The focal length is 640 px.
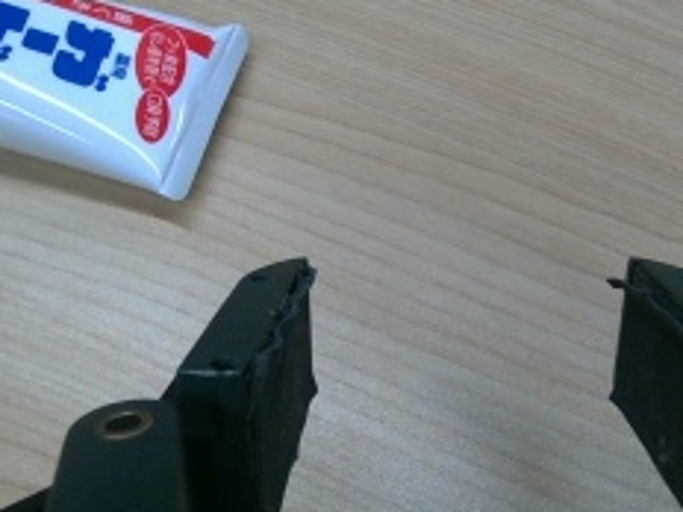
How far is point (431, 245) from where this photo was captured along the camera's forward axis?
15.9 centimetres

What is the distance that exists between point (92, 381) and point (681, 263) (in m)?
0.14

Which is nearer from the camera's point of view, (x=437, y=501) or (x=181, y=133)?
(x=437, y=501)

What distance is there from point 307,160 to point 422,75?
4.6 cm

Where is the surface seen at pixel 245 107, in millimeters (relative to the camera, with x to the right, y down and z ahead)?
(-26, -42, 186)

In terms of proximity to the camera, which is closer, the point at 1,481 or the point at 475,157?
the point at 1,481

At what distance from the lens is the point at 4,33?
167 mm

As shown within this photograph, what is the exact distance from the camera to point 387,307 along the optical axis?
0.15m

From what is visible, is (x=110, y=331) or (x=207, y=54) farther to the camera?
(x=207, y=54)

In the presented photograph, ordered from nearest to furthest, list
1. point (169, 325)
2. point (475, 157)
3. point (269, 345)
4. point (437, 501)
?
point (269, 345) < point (437, 501) < point (169, 325) < point (475, 157)

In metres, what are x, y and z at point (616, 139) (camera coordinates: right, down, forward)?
(0.078, -0.033, 0.173)

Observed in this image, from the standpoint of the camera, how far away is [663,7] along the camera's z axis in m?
0.20

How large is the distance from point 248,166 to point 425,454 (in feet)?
0.29

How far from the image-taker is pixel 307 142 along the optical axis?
0.18 metres

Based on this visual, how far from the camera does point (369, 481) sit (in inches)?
5.18

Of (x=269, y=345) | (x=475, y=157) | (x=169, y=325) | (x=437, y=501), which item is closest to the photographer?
(x=269, y=345)

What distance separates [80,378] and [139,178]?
0.05 metres

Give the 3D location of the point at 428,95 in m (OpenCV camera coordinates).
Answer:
(0.026, -0.047, 0.185)

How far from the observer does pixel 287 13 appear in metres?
0.20

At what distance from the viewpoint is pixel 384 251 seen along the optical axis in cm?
15.9

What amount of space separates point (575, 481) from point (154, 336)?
9.8cm

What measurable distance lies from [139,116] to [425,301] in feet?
0.27

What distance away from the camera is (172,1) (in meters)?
0.21
